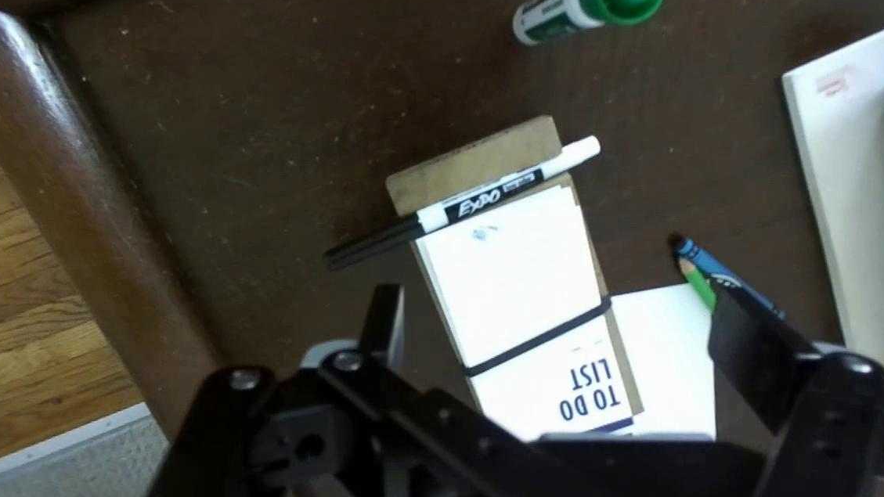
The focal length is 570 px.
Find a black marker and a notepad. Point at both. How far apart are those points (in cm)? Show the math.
Black marker: pixel (481, 202), depth ~ 26.0 cm
Notepad: pixel (517, 275), depth ~ 27.0 cm
Difference in the image plane ~ 3.8 cm
Depth difference = 27.0 - 26.0 = 1.0 cm
Total distance = sqrt(difference in the image plane**2 + depth difference**2) = sqrt(3.8**2 + 1.0**2) = 3.9 cm
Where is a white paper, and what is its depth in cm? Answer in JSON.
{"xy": [665, 359], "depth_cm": 31.0}
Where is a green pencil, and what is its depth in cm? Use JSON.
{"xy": [698, 281], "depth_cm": 29.5}
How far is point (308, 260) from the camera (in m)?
0.282
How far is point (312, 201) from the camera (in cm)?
27.5
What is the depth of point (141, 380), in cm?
26.1
